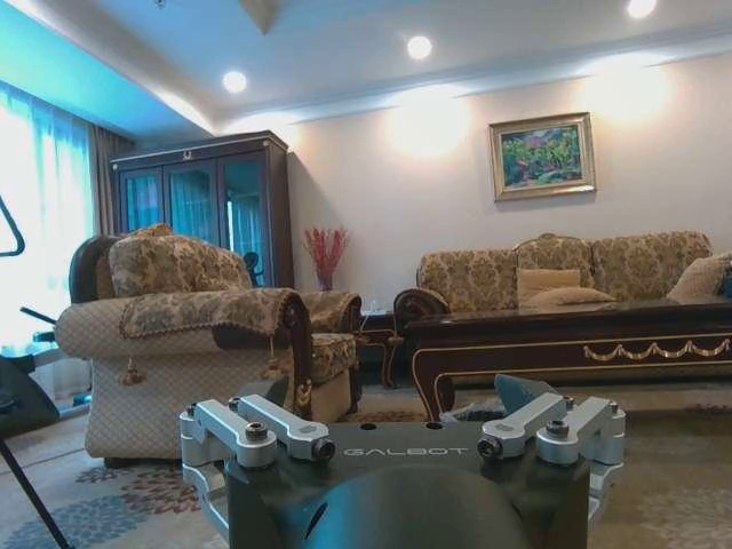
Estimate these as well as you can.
### depth from camera for the point at x=170, y=162
(Unit: meters) Digits only.
3.91

### Say whether the table at pixel x=571, y=339 is located less than 0.7 metres from the camera that shot this.
no

### Between the point at x=484, y=359 and the table at pixel x=571, y=339, what's the distance? (Unit: meters) Digits only.
0.31

### Q: distance between the point at x=607, y=141 and the point at x=120, y=195? (Unit: meters) Digits only.
4.23

### The point at x=120, y=195: more than 2 metres from the lens or not?
yes

### please estimate depth for the point at x=484, y=359
(Unit: meters) Digits only.
1.65

### I want to know how far the point at x=89, y=153 is from the point at x=182, y=261. (Unit: meters) Digits only.
2.75

### Need to know the nearer one: the point at x=89, y=153 or the point at x=182, y=261.
point at x=182, y=261

